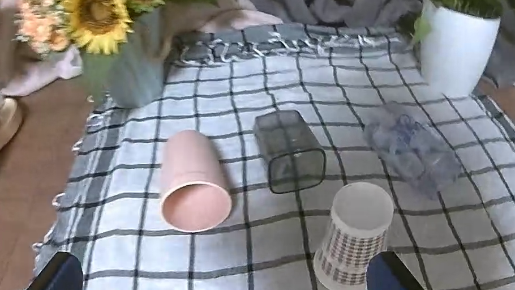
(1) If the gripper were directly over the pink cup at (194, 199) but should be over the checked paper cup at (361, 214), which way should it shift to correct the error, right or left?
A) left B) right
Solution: B)
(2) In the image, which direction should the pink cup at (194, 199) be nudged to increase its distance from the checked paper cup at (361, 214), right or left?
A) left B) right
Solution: A)
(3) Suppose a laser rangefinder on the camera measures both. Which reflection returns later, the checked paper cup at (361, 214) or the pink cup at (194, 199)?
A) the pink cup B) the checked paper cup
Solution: A)
